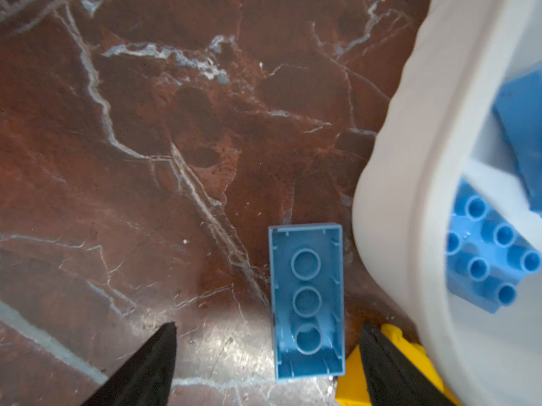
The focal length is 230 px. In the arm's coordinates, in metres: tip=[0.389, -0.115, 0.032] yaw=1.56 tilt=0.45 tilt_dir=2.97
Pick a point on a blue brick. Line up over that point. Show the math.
Blue brick: at (308, 303)
Where the gripper would land: (263, 313)
Gap right in the image ≈ 0.019 m
Gap up in the image ≈ 0.009 m
Image right, in the arm's axes = (cos(yaw), sin(yaw)) = (cos(1.56), sin(1.56)) = (0.011, 1.000)
Image up, in the arm's axes = (-sin(yaw), cos(yaw)) = (-1.000, 0.011)
Move = gap right * image right + gap up * image up = 0.019 * (0.011, 1.000) + 0.009 * (-1.000, 0.011) = (-0.009, 0.019) m
Goal = tip + move = (0.389, -0.115) + (-0.009, 0.019) = (0.380, -0.096) m
Distance to move = sqrt((-0.009)^2 + 0.019^2) = 0.021 m
Lined up already (within 0.02 m)? 0.021 >= 0.02, so no
